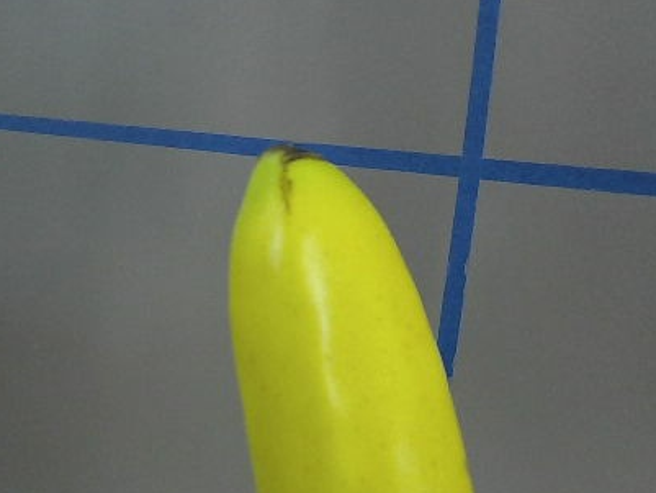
In terms of depth, which comes first from the camera: the banana near 355,451 or the spot at 7,336?
=> It looks like the banana near 355,451 is nearer.
Identify the one closer to the camera: the spot at 319,176 or the spot at 170,164.
=> The spot at 319,176 is nearer.
Is the spot at 540,36 less than 0.2 m away from where the picture was taken?
=> No.
what is distance of the spot at 197,164 to the camera
(Unit: meters) Roughly is fine.
=> Close to 0.42 m.
Find the distance between the spot at 170,164 and the banana near 355,451. (Unit: meters) Roughly is fine.
=> Around 0.32 m.
